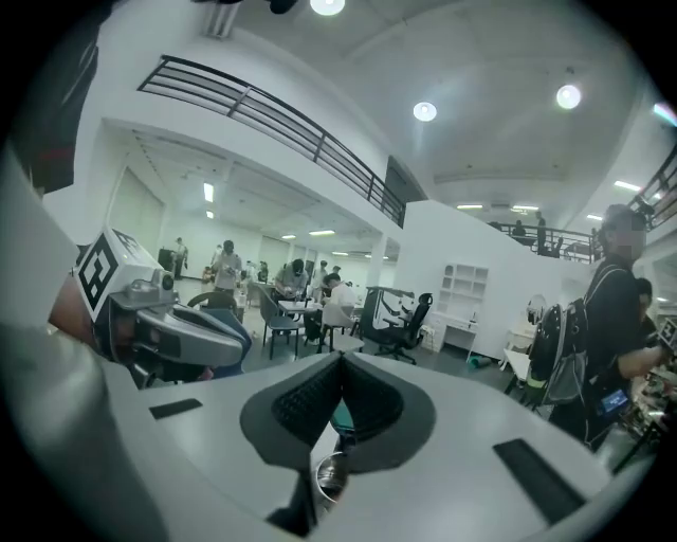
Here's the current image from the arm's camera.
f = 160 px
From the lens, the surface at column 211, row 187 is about 8.4 feet away.
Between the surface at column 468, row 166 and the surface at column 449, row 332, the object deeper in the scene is the surface at column 468, row 166.
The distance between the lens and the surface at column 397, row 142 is 14.4 feet.
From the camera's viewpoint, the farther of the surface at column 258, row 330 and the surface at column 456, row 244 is the surface at column 456, row 244.
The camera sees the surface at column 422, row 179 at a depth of 19.1 feet.
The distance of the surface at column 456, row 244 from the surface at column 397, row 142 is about 13.0 feet.
